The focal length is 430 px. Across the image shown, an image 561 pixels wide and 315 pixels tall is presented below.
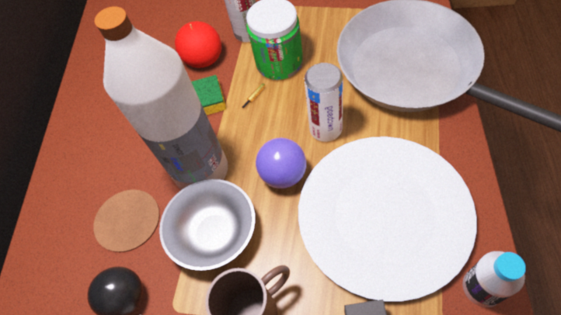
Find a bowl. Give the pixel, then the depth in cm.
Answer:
(207,224), 64.1 cm

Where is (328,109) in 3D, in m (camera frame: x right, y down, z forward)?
(0.068, -0.069, 0.610)

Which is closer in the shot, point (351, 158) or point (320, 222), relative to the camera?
point (320, 222)

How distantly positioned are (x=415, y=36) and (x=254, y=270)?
501 mm

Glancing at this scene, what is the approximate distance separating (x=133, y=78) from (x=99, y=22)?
0.061 metres

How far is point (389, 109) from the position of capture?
2.311 ft

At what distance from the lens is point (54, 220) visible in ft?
2.228

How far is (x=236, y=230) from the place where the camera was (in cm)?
63.1

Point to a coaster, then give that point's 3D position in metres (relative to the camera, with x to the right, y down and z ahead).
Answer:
(127, 220), at (-0.229, 0.095, 0.660)

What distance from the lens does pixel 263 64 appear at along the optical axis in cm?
73.6

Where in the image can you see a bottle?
(159,101)

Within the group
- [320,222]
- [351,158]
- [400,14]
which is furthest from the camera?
[400,14]

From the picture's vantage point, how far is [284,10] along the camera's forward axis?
687 mm

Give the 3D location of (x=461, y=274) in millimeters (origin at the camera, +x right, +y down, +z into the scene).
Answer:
(243, 157, 566)

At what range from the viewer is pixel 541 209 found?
1295 millimetres

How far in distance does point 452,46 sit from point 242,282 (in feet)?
1.774

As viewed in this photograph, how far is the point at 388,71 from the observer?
0.742 m

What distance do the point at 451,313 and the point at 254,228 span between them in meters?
0.290

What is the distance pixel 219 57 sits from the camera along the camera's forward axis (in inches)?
31.83
